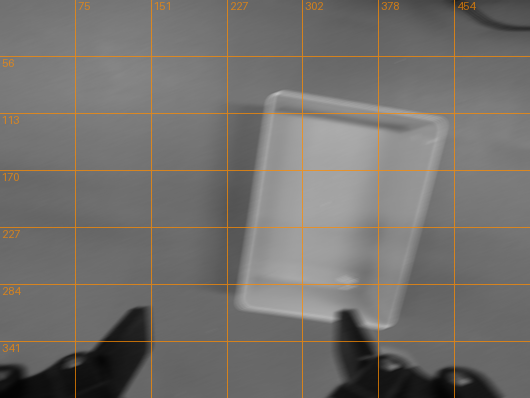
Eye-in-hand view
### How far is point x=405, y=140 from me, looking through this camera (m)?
0.527 m.

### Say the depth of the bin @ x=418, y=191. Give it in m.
0.458 m.

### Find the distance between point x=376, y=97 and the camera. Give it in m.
0.525 m.

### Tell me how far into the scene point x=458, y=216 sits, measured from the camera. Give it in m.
0.561 m.

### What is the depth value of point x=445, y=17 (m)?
0.502 m.

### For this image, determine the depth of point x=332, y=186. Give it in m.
0.552 m.

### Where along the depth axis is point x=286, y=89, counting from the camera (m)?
0.523 m.

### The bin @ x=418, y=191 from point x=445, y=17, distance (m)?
0.286 m.

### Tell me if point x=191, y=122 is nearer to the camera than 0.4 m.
No.

